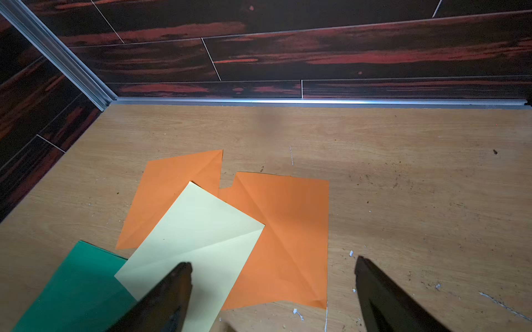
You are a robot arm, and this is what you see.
- the orange paper @ x=283, y=272 along-axis distance ahead of gripper (cm): 12.3
- the green paper @ x=84, y=300 along-axis distance ahead of gripper (cm): 11.6
- planar end effector move to the orange paper @ x=283, y=272 (cm; count left and up as positive): [-2.0, -17.7]
- required lateral move for the green paper @ x=84, y=300: left
- Wrist image vertical direction from the tool axis for the green paper @ x=84, y=300: down
